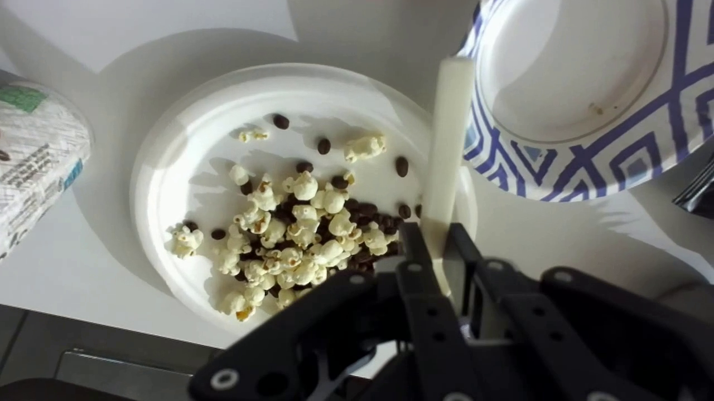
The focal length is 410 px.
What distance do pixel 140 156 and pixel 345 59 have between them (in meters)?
0.13

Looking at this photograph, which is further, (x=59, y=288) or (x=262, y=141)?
(x=59, y=288)

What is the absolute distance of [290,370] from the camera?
0.09m

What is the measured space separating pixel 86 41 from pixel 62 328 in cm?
146.1

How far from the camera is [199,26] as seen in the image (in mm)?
221

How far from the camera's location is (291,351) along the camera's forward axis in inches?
3.62

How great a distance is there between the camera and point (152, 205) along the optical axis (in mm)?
249

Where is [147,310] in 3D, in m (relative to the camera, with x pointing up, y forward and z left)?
(-0.086, 0.328, 0.169)

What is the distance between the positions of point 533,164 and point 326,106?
125mm

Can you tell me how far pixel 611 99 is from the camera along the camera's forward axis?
0.781 feet

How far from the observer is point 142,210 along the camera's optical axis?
249mm

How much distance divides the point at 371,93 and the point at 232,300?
0.18 metres

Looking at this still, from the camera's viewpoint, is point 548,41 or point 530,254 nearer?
point 548,41

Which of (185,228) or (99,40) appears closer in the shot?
(99,40)

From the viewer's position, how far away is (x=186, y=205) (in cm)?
26.3

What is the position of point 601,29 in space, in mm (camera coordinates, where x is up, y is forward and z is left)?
(93, 220, -130)

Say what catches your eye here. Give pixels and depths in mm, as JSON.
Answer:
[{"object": "cream spoon", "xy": [449, 122], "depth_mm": 136}, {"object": "paper cup", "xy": [39, 167], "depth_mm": 202}, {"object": "plain white bowl", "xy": [298, 75], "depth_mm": 209}]

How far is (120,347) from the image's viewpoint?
1381 mm
